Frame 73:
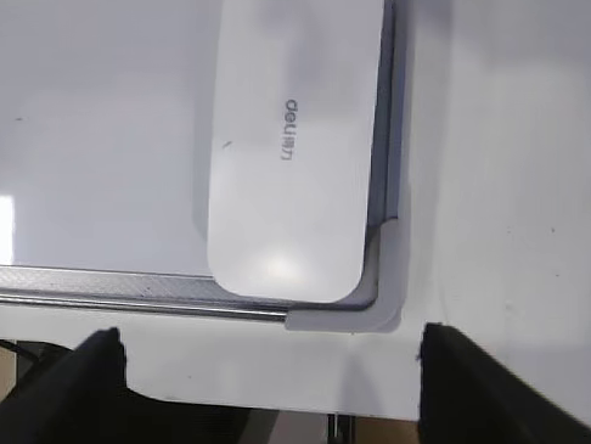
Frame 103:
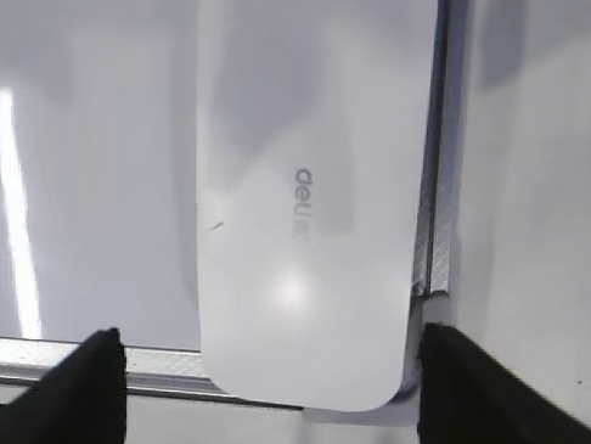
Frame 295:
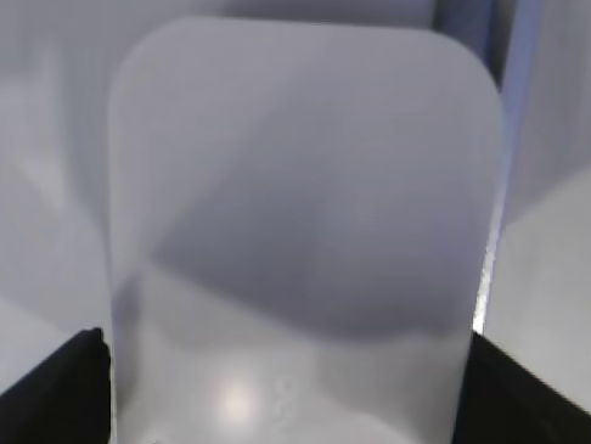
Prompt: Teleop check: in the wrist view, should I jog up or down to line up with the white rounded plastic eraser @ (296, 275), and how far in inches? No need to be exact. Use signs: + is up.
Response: 1

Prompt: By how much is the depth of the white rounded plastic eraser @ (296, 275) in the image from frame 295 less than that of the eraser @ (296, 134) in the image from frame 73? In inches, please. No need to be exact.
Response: 5

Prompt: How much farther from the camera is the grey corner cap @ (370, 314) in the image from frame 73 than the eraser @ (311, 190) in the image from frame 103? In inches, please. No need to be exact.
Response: 3

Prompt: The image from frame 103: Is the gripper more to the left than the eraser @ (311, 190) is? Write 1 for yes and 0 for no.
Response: 1

